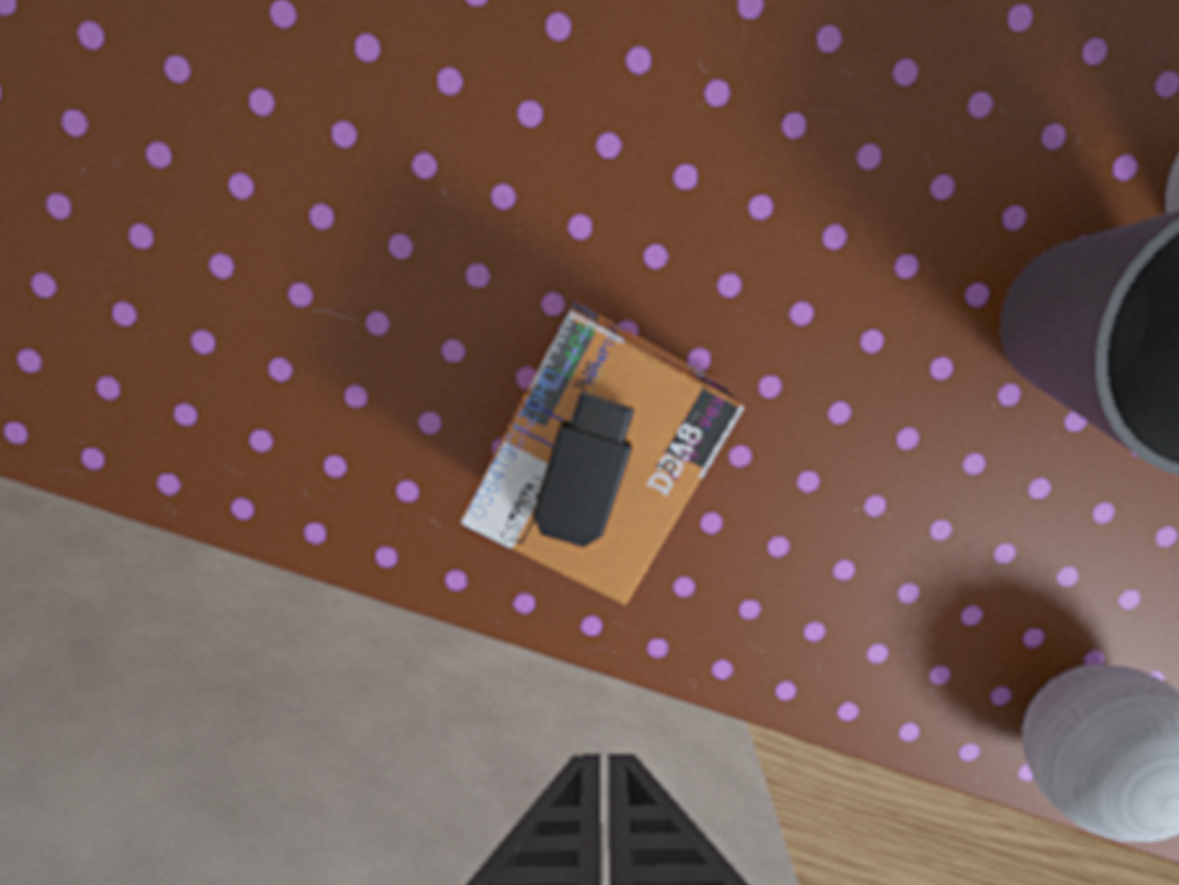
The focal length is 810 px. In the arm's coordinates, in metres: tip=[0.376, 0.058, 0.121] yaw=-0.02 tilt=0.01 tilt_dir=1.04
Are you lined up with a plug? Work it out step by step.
Plug: pixel (584, 470)
Going straight down, the gripper lands at: (599, 519)
Gap right in the image ≈ -0.004 m
Gap up in the image ≈ 0.016 m
Image right, in the arm's axes = (cos(yaw), sin(yaw)) = (cos(-0.02), sin(-0.02)) = (1.000, -0.020)
Image up, in the arm's axes = (-sin(yaw), cos(yaw)) = (0.020, 1.000)
Move = gap right * image right + gap up * image up = -0.004 * (1.000, -0.020) + 0.016 * (0.020, 1.000) = (-0.004, 0.016) m
Goal = tip + move = (0.376, 0.058) + (-0.004, 0.016) = (0.372, 0.074) m
Length of the move = sqrt((-0.004)^2 + 0.016^2) = 0.016 m
Lined up (within 0.02 m)? 0.016 < 0.02, so yes
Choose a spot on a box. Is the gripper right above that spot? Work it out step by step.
Box: pixel (653, 468)
Going straight down, the gripper lands at: (599, 519)
Gap right in the image ≈ 0.019 m
Gap up in the image ≈ 0.013 m
Image right, in the arm's axes = (cos(yaw), sin(yaw)) = (cos(-0.02), sin(-0.02)) = (1.000, -0.020)
Image up, in the arm's axes = (-sin(yaw), cos(yaw)) = (0.020, 1.000)
Move = gap right * image right + gap up * image up = 0.019 * (1.000, -0.020) + 0.013 * (0.020, 1.000) = (0.019, 0.013) m
Goal = tip + move = (0.376, 0.058) + (0.019, 0.013) = (0.395, 0.071) m
Length of the move = sqrt(0.019^2 + 0.013^2) = 0.023 m
Lined up (within 0.02 m)? 0.023 >= 0.02, so no
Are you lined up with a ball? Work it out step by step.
Ball: pixel (1120, 752)
Going straight down, the gripper lands at: (599, 519)
Gap right in the image ≈ 0.190 m
Gap up in the image ≈ -0.094 m
Image right, in the arm's axes = (cos(yaw), sin(yaw)) = (cos(-0.02), sin(-0.02)) = (1.000, -0.020)
Image up, in the arm's axes = (-sin(yaw), cos(yaw)) = (0.020, 1.000)
Move = gap right * image right + gap up * image up = 0.190 * (1.000, -0.020) + (-0.094) * (0.020, 1.000) = (0.188, -0.098) m
Goal = tip + move = (0.376, 0.058) + (0.188, -0.098) = (0.564, -0.040) m
Length of the move = sqrt(0.188^2 + (-0.098)^2) = 0.212 m
Lined up (within 0.02 m)? 0.212 >= 0.02, so no
